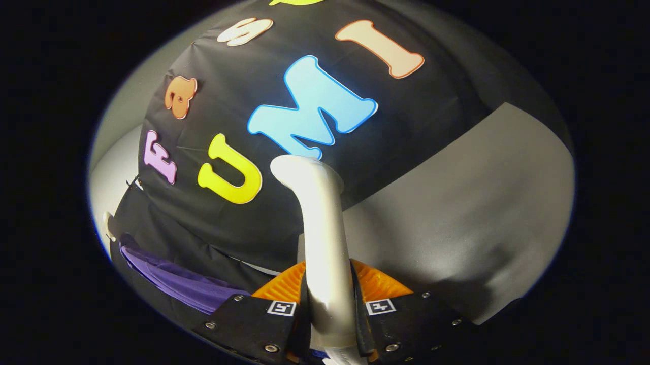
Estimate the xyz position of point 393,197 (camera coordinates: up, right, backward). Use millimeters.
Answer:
(-16, 97, -242)

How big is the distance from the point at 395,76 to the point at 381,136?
0.24 metres

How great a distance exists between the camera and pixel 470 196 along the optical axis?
143mm

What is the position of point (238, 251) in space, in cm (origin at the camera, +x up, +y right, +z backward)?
(-40.7, -51.6, -77.7)

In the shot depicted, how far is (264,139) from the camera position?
507 mm

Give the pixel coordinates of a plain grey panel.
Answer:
(482, 203)

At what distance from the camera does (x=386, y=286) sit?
87mm

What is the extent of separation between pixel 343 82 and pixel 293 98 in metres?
0.16

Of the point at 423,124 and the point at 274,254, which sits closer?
the point at 423,124

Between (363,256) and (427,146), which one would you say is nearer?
(363,256)

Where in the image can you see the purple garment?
(177, 281)

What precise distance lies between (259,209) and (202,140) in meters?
0.43

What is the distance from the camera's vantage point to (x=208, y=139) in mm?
495

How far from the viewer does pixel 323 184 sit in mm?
144

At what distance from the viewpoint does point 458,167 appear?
0.17 m

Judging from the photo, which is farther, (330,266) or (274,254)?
(274,254)

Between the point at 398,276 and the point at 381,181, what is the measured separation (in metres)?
0.48

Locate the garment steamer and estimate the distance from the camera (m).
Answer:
(320,238), 0.115 m

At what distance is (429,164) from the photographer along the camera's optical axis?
0.719ft

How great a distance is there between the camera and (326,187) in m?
0.14
